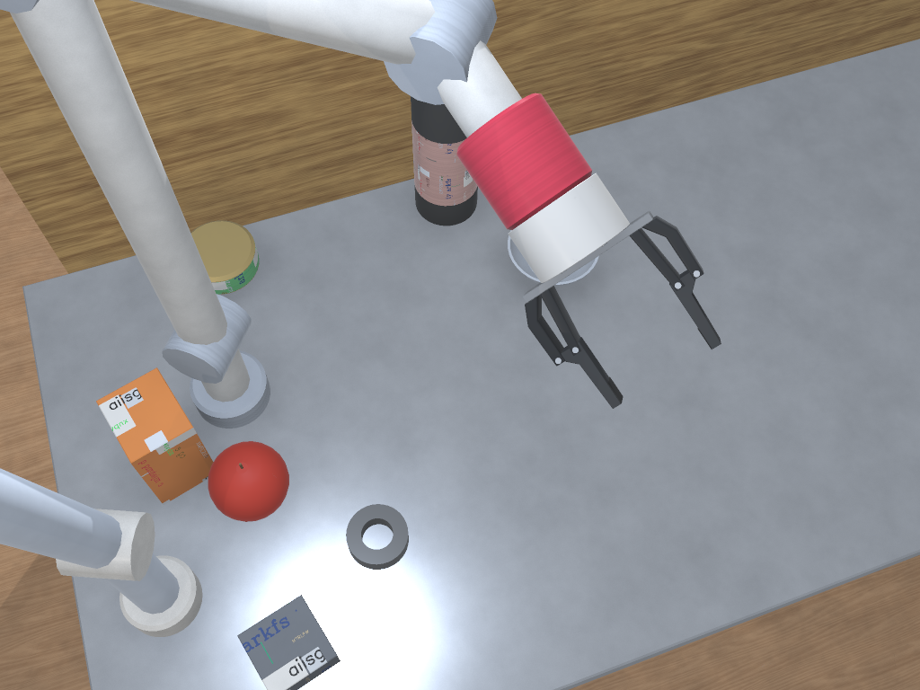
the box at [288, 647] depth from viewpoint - 0.893 metres
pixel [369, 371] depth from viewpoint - 1.065 metres
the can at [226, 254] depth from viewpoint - 1.094 metres
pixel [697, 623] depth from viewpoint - 0.938 metres
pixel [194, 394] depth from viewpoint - 1.010 metres
